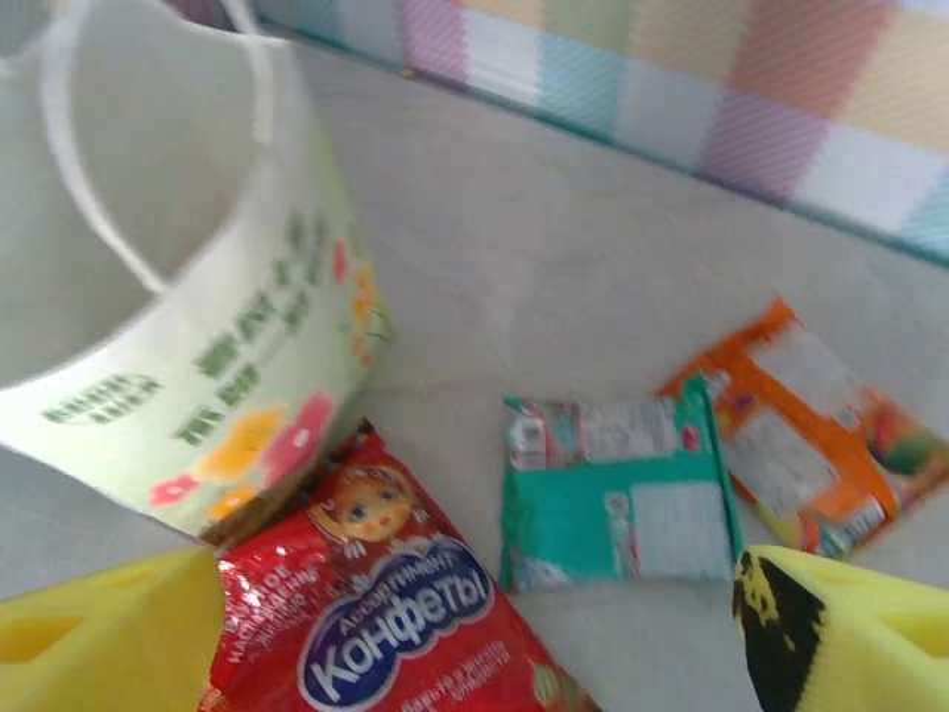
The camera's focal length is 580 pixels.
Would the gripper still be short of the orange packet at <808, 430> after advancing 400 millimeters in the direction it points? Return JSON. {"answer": false}
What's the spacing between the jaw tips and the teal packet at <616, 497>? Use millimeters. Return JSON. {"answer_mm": 295}
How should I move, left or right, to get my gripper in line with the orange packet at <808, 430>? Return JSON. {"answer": "right"}
